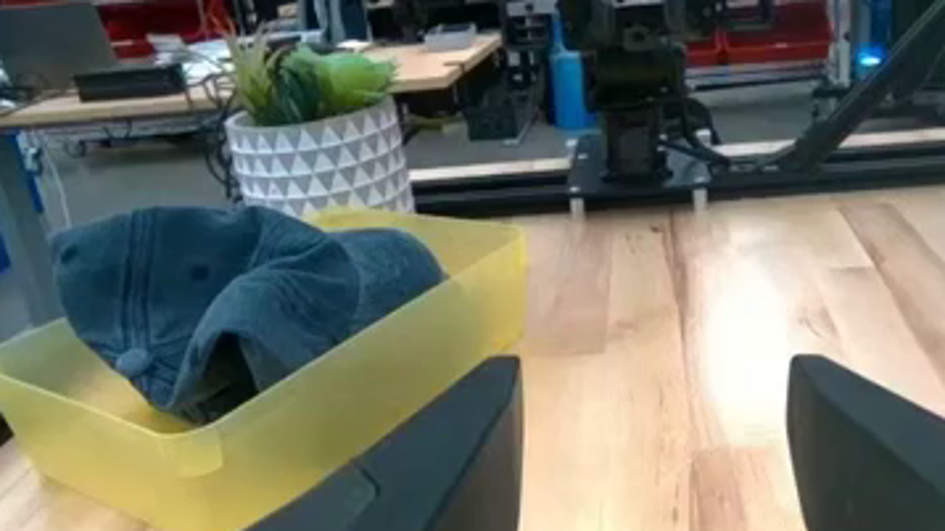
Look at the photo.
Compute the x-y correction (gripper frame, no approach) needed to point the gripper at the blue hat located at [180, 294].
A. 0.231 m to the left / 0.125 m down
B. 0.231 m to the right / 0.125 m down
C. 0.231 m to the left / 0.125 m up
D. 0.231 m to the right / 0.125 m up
A. 0.231 m to the left / 0.125 m down
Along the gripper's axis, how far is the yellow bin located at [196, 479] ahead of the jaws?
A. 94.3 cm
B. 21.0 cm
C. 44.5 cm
B. 21.0 cm
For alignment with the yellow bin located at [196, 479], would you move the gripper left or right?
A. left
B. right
A. left
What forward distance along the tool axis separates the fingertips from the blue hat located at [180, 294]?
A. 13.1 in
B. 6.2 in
A. 13.1 in
